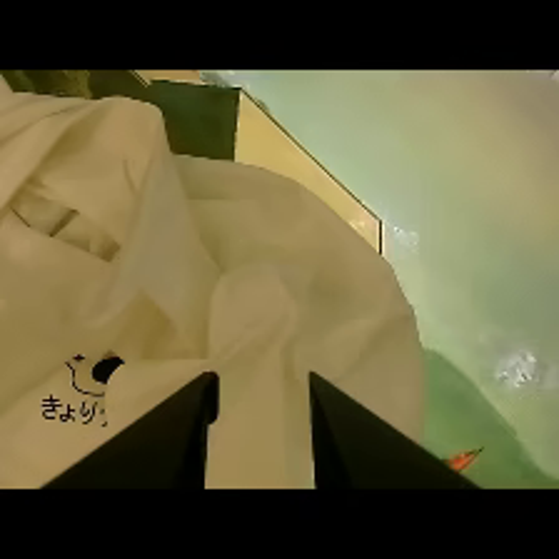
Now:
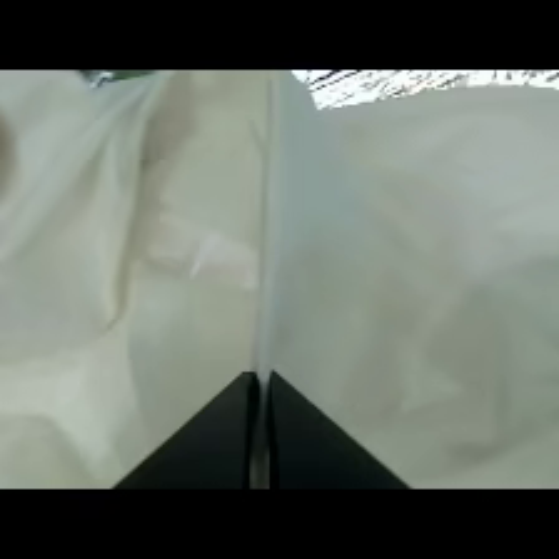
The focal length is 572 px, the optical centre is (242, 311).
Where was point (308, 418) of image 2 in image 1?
on the gripper
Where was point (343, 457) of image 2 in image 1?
on the gripper
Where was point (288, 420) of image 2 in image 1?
on the gripper
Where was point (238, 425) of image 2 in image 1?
on the gripper
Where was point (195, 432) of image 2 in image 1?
on the gripper
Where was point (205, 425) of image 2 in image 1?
on the gripper
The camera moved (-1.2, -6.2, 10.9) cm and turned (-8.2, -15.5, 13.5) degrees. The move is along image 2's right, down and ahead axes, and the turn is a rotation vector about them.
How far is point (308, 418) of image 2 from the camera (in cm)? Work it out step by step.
Same point in image 1: it moves with the camera, so can't triangulate
Estimated depth ≈ 13.4 cm
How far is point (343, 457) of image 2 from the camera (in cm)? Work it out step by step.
Same point in image 1: it moves with the camera, so can't triangulate
Estimated depth ≈ 11.4 cm
